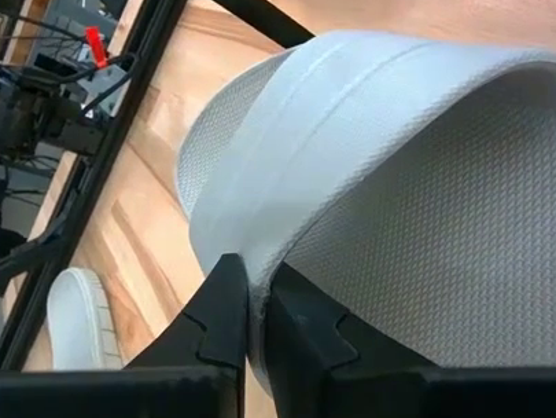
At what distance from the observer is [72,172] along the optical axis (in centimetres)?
54.3

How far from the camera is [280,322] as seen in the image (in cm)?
8.3

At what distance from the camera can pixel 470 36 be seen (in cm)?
23.5

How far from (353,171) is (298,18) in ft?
0.915

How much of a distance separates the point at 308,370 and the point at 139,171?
16.63 inches

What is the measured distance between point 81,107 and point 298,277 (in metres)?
0.454

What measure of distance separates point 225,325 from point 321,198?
3.4cm

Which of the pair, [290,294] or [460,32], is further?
[460,32]

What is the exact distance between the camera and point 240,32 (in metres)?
0.384

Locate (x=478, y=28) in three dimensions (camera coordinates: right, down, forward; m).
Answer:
(0.099, -0.090, 0.234)

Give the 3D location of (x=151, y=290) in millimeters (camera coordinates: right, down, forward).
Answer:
(-112, 72, 385)

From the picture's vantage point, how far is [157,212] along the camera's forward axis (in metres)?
0.410

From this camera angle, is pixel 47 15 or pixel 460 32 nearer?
pixel 460 32

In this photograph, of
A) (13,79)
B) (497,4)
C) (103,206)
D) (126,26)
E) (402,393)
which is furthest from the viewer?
(126,26)

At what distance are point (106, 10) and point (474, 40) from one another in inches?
74.90

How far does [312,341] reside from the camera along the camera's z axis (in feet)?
0.225

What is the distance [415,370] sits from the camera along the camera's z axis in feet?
0.147

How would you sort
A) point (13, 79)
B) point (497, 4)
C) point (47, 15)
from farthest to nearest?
point (47, 15) > point (13, 79) > point (497, 4)

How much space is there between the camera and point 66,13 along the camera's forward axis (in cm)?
131.3

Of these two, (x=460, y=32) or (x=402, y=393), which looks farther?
(x=460, y=32)

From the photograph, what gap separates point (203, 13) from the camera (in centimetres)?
44.0

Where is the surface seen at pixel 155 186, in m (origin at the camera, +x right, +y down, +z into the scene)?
(-0.120, -0.022, 0.424)

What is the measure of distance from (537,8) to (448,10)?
4.4 centimetres
